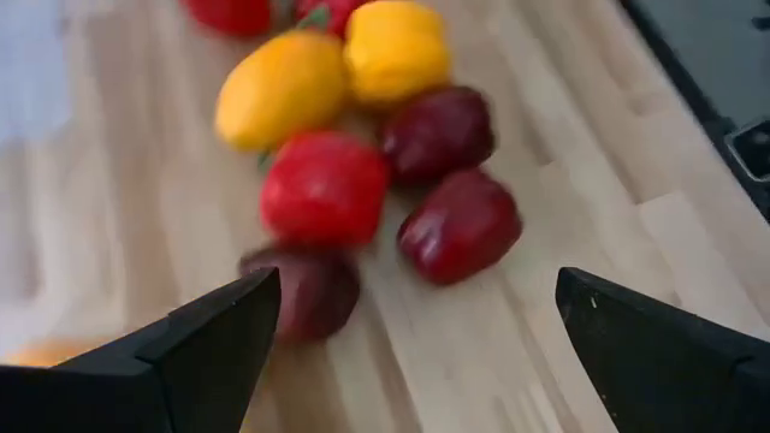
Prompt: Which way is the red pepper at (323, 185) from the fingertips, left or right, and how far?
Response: 4.8 centimetres left

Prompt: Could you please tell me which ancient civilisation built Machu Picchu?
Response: The Inca civilisation

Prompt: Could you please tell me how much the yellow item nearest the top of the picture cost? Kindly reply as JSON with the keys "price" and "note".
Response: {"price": null, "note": "The photo doesn't show what it cost, so I can't tell."}

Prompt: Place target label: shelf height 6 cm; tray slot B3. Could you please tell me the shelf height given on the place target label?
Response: 6 cm

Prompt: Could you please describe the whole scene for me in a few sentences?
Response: Several glossy, rounded items resembling fruit or peppers are grouped on a light wooden surface, in shades of yellow, bright red and dark red. Two black gripper fingers reach in from the lower left and lower right. The image is rather blurry, and a darker area is visible beyond the wood at the upper right.

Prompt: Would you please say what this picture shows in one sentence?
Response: A slightly blurry view between two dark gripper fingers shows red, dark-red and yellow items that look like fruit or vegetables on a pale wooden surface.

